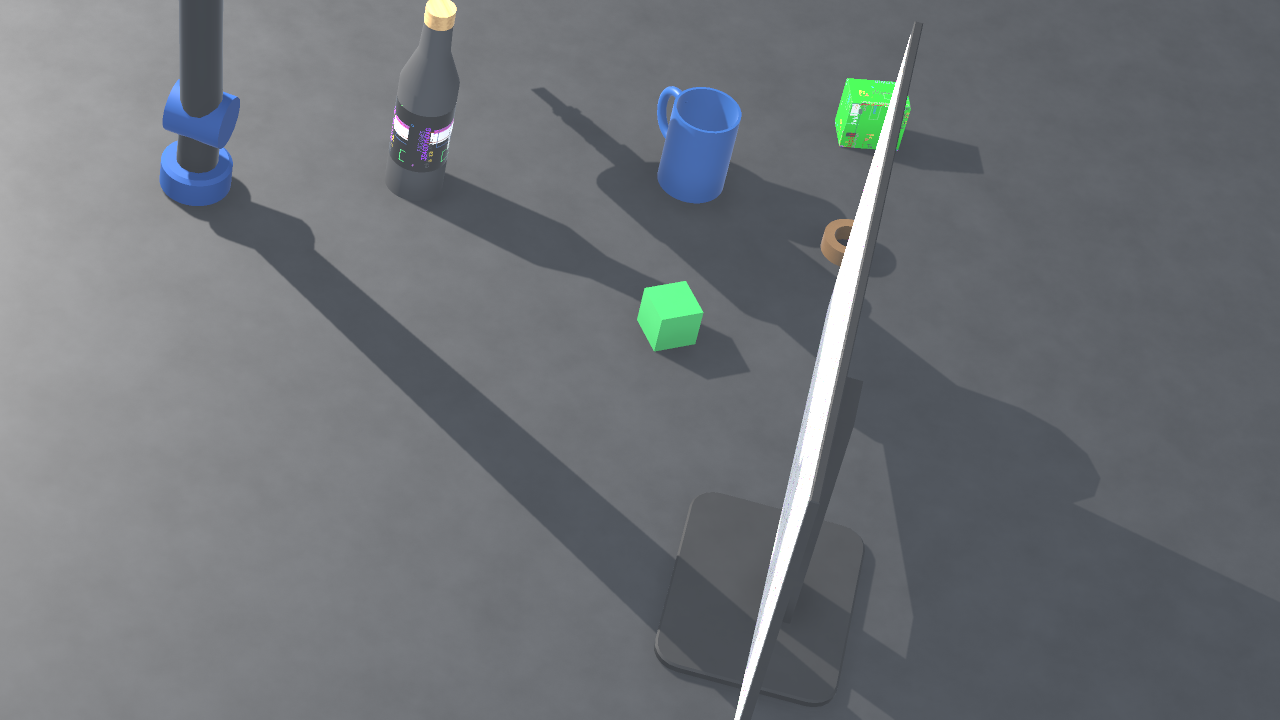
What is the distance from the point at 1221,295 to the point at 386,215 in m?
0.881

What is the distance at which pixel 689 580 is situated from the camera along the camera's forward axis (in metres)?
2.829

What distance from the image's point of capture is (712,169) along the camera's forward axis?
3.170 m

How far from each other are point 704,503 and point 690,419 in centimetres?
11.7

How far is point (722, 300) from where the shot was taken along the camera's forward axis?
122.31 inches

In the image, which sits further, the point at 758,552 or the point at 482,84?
the point at 482,84

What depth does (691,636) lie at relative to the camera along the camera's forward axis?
278.3 cm

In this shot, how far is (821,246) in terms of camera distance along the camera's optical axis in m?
3.183

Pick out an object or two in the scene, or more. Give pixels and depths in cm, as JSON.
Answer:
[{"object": "monitor", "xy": [747, 529], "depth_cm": 288.5}, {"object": "box", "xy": [865, 113], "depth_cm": 326.8}]

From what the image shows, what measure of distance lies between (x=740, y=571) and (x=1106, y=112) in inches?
33.57

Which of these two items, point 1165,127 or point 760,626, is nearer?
point 760,626

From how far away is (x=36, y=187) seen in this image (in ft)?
10.017

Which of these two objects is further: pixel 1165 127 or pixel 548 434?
pixel 1165 127

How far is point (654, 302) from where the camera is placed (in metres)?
3.023

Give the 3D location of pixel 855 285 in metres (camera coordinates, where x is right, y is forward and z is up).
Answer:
(0.174, 2.487, 0.060)

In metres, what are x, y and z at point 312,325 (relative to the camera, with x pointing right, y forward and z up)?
(-0.318, 2.986, 0.033)

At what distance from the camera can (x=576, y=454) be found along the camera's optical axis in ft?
9.604

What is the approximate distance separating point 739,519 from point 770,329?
27.0 centimetres
